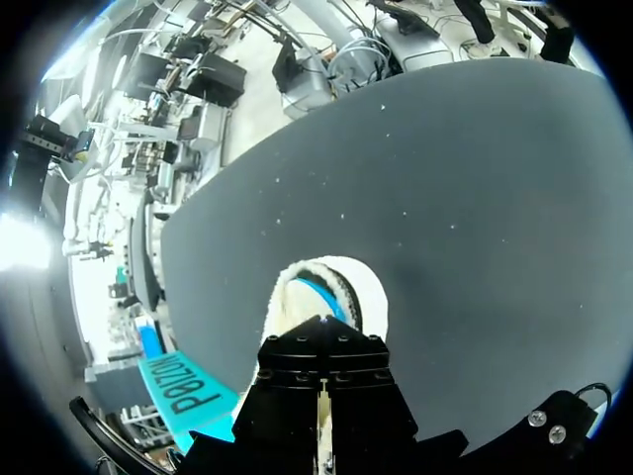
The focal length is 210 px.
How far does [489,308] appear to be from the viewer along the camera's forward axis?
4.09 inches

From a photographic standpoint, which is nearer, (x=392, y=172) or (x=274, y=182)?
(x=392, y=172)

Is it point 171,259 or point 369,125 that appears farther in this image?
point 171,259

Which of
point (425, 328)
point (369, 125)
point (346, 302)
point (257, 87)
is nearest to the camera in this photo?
point (346, 302)

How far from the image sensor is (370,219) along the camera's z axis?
6.06 inches

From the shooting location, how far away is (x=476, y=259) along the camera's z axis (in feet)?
0.365

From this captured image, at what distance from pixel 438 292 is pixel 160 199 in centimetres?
340.8

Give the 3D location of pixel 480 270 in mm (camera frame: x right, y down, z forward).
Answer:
(104, 18, 109)

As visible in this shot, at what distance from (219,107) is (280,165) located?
6.550 ft

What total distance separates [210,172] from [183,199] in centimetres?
77.1

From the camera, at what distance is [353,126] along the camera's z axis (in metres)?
0.159

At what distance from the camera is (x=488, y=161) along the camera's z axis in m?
0.102

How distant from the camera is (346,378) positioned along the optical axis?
6.7 centimetres

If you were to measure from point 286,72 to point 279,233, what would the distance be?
0.895 metres

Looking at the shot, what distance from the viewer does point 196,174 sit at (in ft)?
5.836

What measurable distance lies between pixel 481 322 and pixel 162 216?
1430 mm

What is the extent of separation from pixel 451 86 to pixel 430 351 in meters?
0.209

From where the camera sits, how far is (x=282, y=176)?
20.4cm

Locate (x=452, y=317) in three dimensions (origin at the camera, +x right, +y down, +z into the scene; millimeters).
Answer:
(90, 51, 119)

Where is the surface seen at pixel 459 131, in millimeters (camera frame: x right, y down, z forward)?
(99, -81, 112)

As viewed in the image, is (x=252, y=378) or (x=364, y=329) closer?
(x=364, y=329)

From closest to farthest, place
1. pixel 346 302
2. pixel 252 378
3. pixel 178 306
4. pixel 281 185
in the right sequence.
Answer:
pixel 346 302, pixel 281 185, pixel 252 378, pixel 178 306

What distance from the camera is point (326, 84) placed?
709mm
